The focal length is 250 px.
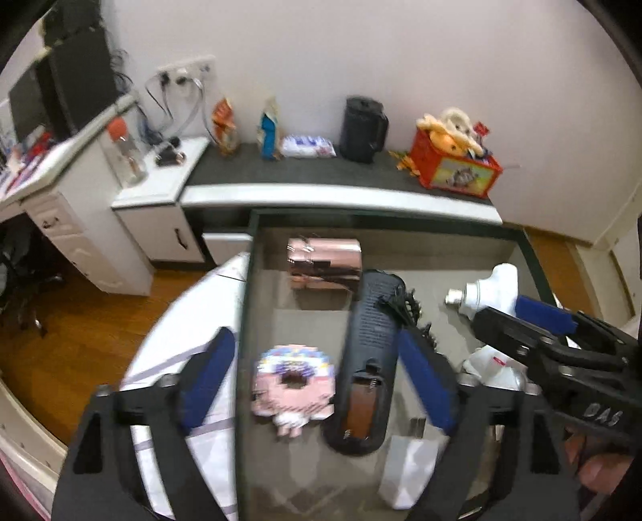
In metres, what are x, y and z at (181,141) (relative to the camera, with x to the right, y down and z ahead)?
(-0.552, -0.507, 0.831)

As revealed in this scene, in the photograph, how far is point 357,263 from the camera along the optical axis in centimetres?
17.9

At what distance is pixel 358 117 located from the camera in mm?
698

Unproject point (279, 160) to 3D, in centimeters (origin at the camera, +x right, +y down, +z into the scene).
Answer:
(-12.5, -36.7, 82.7)

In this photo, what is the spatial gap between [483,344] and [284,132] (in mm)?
956

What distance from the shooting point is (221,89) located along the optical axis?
2.290ft

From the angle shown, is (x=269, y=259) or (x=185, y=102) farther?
(x=185, y=102)

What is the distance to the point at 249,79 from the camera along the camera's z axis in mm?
681

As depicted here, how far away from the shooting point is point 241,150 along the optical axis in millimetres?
859

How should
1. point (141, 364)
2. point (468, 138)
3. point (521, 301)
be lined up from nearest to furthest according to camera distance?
point (521, 301)
point (141, 364)
point (468, 138)

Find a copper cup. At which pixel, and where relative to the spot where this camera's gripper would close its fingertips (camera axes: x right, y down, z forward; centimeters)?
[324, 263], offset (0.8, -3.5, 4.9)

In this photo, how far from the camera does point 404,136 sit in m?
0.873

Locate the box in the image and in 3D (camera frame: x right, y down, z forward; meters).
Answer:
(400, 218), at (0.071, -0.037, 0.194)

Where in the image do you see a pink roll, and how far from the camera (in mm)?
[293,386], 151 mm

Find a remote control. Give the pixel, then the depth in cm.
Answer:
(368, 360), 16.5 cm

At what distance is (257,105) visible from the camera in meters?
0.773

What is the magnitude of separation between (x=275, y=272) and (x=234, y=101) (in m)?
0.854

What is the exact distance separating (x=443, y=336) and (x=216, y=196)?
730 millimetres

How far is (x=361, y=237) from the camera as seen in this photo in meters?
0.206

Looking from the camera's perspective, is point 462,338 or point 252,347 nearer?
point 252,347

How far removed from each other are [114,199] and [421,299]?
984 millimetres
